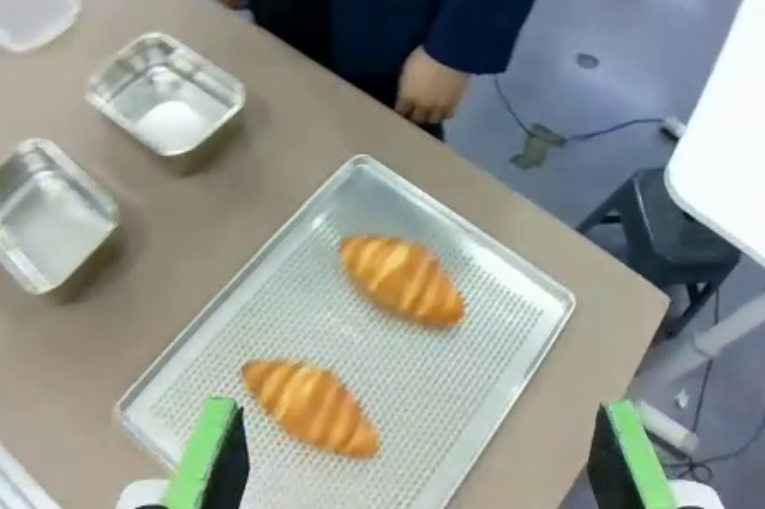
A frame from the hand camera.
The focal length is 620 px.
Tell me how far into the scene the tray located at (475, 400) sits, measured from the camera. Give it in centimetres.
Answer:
That's 61.0 centimeters.
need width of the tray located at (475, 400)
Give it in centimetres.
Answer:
It's about 31.1 centimeters across.
